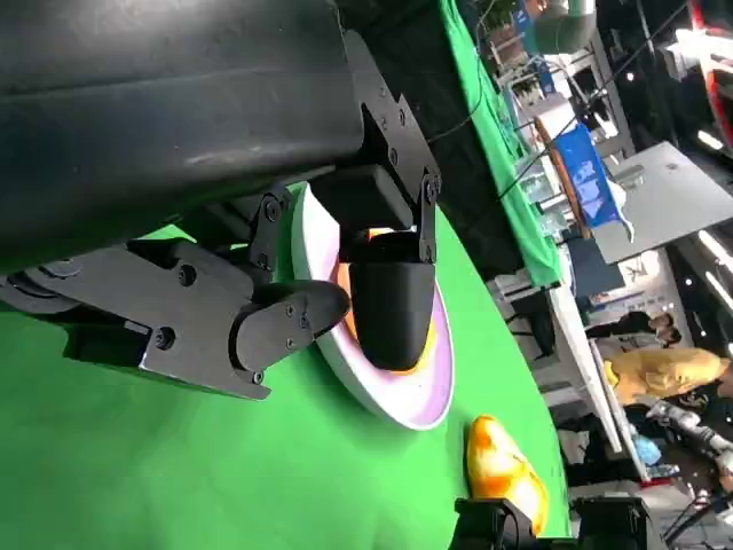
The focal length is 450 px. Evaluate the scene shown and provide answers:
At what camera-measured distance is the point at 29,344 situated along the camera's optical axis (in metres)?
0.133

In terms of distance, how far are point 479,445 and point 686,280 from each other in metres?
5.568

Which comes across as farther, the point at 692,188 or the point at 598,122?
the point at 598,122

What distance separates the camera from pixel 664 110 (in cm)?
536.1

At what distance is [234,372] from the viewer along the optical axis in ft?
0.340

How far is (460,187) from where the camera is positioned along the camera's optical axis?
98.5 centimetres

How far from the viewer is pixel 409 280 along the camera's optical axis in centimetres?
13.7

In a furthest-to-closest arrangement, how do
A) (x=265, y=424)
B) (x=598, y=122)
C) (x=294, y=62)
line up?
(x=598, y=122), (x=265, y=424), (x=294, y=62)

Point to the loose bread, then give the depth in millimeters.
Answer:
[504, 472], 370 millimeters

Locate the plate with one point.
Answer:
(395, 401)

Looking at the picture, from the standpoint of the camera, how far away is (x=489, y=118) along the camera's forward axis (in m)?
0.914

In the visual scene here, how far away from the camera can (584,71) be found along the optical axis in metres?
5.577

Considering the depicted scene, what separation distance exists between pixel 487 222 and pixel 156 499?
951mm

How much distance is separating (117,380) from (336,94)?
0.410ft

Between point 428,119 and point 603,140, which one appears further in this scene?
point 603,140

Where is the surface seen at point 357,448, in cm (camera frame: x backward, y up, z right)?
(-25.9, -9.9, -0.9)

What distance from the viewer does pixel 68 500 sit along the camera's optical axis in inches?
5.00

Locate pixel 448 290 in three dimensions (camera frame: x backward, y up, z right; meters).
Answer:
(-0.532, -0.016, 0.089)

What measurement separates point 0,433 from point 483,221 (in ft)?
3.211
